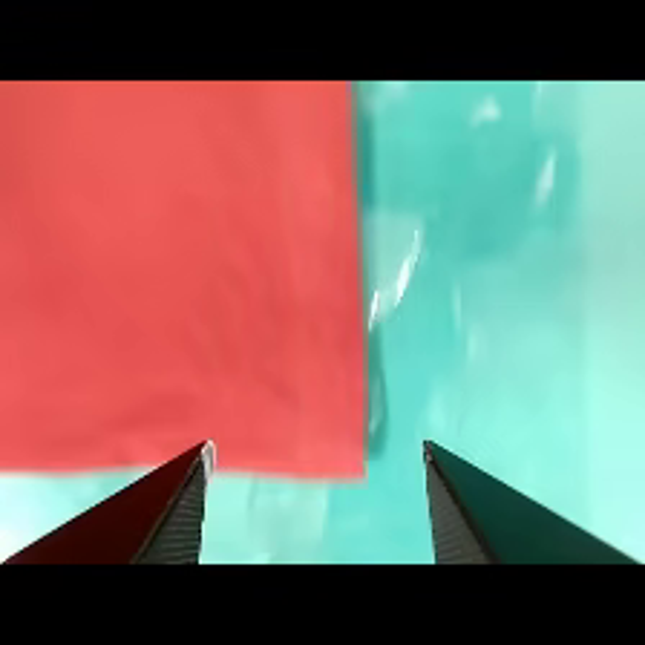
### Quick one: depth of the spot at pixel (x=41, y=525) in cm? Just the number.
30.0

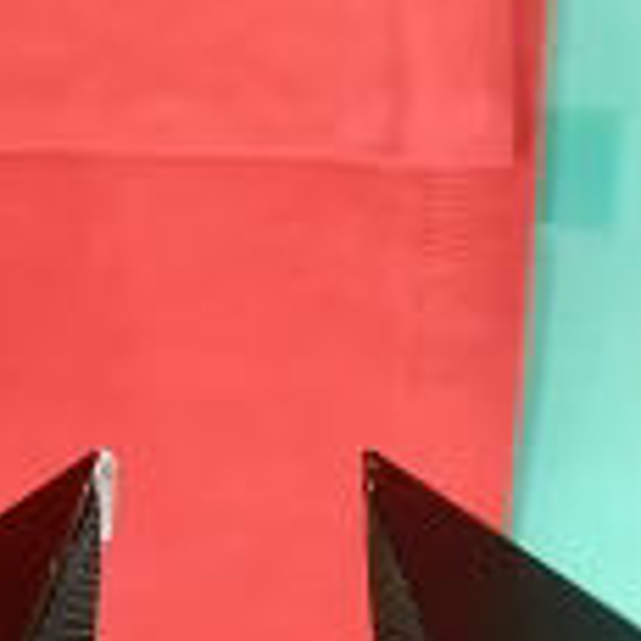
### Quick one: depth of the spot at pixel (x=41, y=192) in cm? Just the number.
26.6

